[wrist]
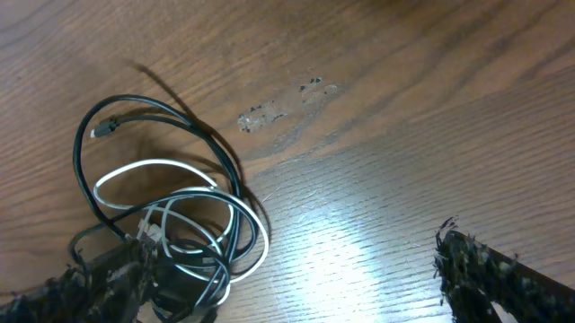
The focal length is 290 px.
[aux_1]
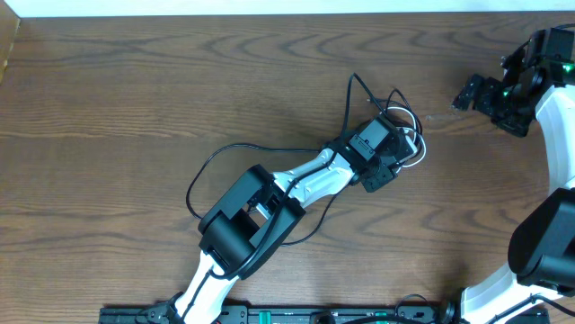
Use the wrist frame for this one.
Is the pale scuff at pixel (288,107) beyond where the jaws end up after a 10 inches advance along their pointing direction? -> Nope
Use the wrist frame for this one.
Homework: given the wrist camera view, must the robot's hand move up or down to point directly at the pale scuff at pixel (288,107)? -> Up
